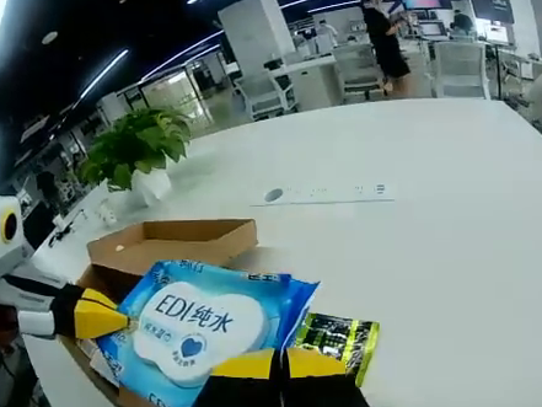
Query: How far apart are the surface at <243, 283> and the wipes pack at <205, 327> in real space, point to point?
Result: approx. 4 cm
Query: How far does the wipes pack at <205, 327> lie from the point of view of this shot?
Result: approx. 14 cm
Query: Checking: how far is the surface at <374, 290> from my camera right now?
Result: approx. 27 cm
Query: What's the distance to the surface at <456, 406> from the camera position?
Result: approx. 13 cm
Query: i need the depth for the surface at <333, 267>
Result: approx. 33 cm
